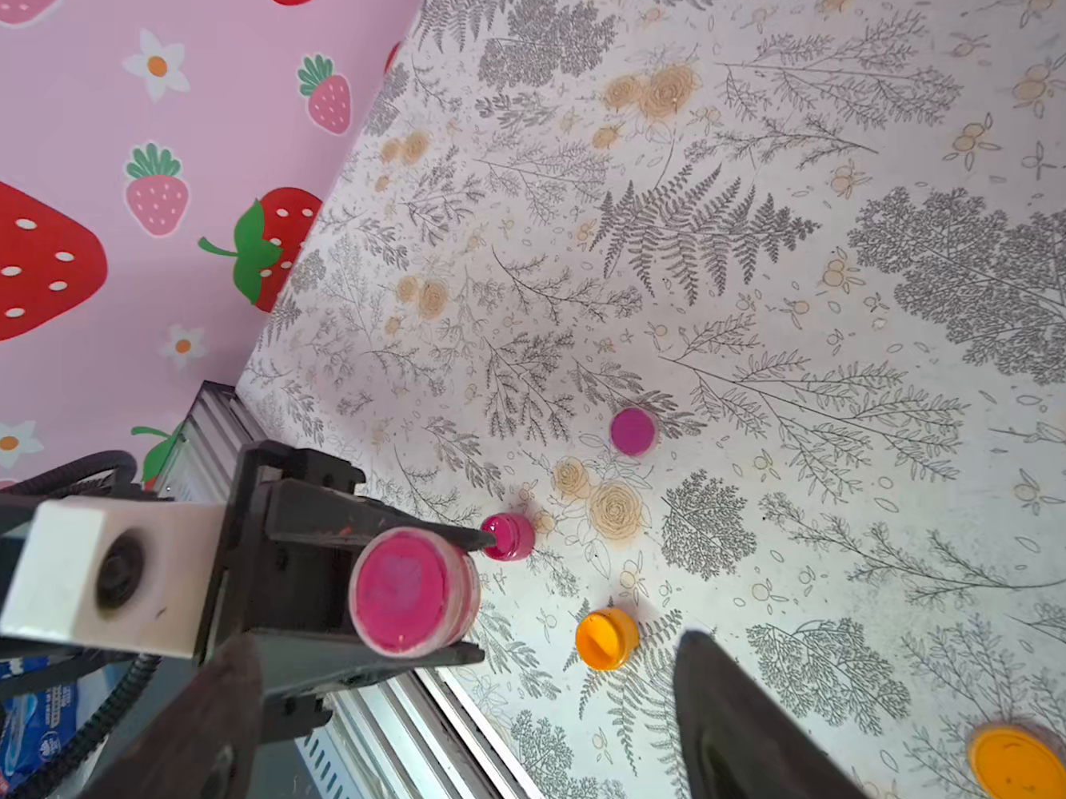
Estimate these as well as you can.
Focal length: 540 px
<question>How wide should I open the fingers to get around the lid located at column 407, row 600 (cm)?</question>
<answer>approximately 2.7 centimetres</answer>
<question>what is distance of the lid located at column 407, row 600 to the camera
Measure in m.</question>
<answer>approximately 0.150 metres</answer>
